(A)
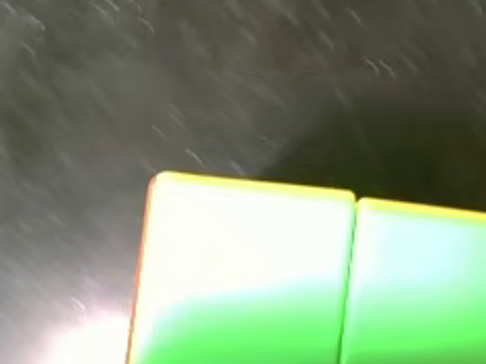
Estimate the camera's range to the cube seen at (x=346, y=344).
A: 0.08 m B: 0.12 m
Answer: A: 0.08 m
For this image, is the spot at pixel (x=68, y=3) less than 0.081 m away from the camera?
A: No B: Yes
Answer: A: No
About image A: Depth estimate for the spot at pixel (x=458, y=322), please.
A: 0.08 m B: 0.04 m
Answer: A: 0.08 m
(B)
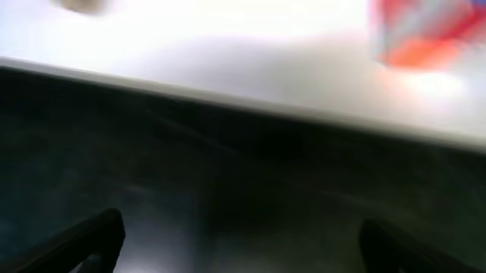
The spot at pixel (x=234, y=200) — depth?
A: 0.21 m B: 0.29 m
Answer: A: 0.21 m
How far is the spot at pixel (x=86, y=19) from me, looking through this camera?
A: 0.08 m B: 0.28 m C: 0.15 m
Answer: C: 0.15 m
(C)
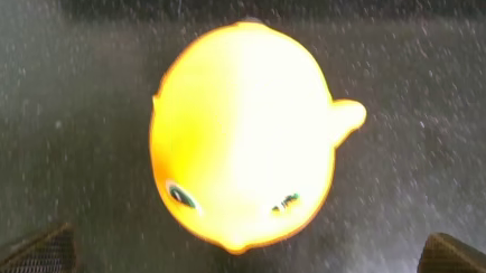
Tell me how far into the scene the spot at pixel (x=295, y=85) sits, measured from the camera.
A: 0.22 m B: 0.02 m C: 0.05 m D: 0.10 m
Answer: D: 0.10 m
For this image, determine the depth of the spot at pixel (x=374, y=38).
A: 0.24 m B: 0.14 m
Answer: A: 0.24 m
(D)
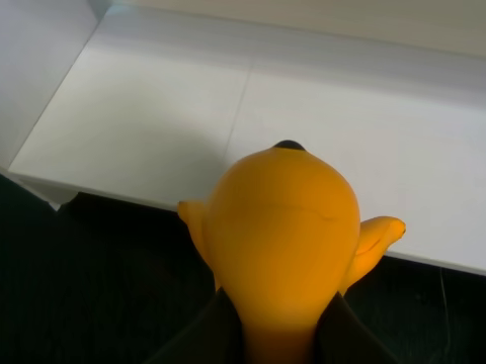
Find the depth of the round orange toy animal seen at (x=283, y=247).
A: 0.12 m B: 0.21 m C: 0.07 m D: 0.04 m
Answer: C: 0.07 m
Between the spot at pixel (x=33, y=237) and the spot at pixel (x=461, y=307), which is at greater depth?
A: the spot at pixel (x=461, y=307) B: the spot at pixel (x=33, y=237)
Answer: B: the spot at pixel (x=33, y=237)
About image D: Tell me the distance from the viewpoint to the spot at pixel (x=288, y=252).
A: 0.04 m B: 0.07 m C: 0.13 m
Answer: B: 0.07 m
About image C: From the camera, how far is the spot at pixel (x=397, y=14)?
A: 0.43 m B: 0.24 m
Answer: B: 0.24 m
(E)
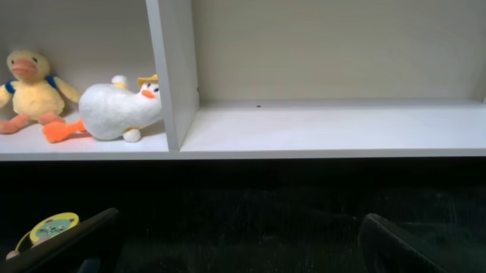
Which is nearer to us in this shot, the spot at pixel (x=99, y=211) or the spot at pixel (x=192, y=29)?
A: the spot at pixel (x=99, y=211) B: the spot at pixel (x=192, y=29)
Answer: A: the spot at pixel (x=99, y=211)
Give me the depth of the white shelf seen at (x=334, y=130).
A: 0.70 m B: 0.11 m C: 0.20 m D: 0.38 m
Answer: D: 0.38 m
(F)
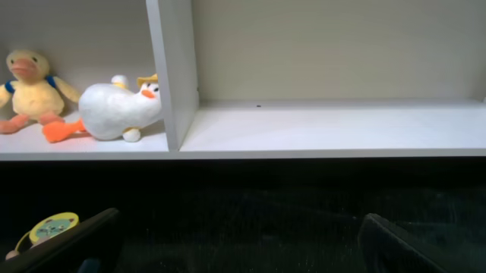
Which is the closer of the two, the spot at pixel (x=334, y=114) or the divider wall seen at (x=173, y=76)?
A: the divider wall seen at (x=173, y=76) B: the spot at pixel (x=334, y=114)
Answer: A: the divider wall seen at (x=173, y=76)
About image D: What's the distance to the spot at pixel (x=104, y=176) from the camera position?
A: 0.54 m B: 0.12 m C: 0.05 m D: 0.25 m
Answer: D: 0.25 m
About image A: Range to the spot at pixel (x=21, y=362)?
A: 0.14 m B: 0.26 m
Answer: A: 0.14 m
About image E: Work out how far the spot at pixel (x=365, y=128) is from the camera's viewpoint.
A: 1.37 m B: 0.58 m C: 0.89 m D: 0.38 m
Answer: D: 0.38 m
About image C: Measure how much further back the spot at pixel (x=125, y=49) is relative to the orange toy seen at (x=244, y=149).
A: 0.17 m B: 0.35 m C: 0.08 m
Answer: A: 0.17 m
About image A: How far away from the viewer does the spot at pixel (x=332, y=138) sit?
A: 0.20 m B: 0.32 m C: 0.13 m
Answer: C: 0.13 m
